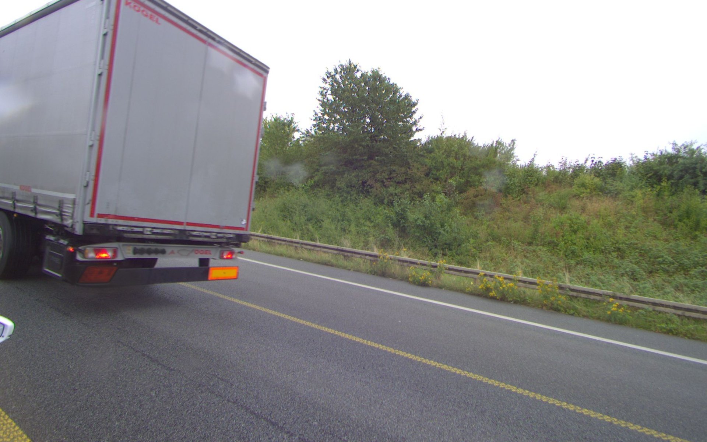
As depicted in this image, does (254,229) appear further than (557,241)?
No

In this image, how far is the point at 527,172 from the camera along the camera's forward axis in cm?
2056

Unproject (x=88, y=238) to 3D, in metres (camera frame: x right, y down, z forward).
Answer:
(-2.95, 0.08, 4.02)

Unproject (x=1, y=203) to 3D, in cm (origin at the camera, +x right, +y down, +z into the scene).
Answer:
(-538, -40, 553)

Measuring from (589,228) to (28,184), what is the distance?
17.4m

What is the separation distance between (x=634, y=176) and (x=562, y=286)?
11.7 m

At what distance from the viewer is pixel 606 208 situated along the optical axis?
54.8 feet

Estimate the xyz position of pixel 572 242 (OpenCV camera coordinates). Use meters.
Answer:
(8.93, 0.47, 14.96)

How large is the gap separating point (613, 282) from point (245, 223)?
457 inches

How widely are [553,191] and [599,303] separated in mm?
10037

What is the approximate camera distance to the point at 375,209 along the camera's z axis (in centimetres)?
2015

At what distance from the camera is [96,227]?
403 centimetres

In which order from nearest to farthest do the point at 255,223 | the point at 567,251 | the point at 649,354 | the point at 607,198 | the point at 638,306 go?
the point at 255,223, the point at 649,354, the point at 638,306, the point at 567,251, the point at 607,198

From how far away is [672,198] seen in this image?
16.1 meters

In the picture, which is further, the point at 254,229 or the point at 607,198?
the point at 607,198

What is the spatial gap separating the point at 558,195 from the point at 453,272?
380 inches

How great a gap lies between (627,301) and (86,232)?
1212cm

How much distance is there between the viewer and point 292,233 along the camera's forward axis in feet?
61.1

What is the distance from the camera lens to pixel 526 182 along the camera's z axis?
67.3 ft

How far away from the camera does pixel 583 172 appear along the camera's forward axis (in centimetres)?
1996

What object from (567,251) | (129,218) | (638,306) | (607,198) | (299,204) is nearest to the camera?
(129,218)

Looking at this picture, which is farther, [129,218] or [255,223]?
[255,223]

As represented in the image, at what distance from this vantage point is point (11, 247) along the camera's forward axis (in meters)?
5.40
